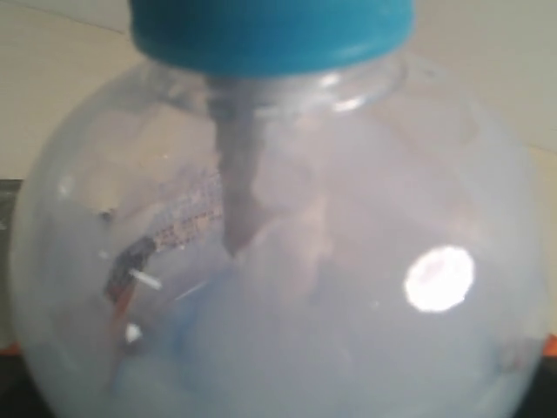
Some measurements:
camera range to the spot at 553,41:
0.366 m
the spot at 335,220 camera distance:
0.312 m
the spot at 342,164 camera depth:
0.356 m
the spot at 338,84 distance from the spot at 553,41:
0.183 m
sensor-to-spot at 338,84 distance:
0.415 m
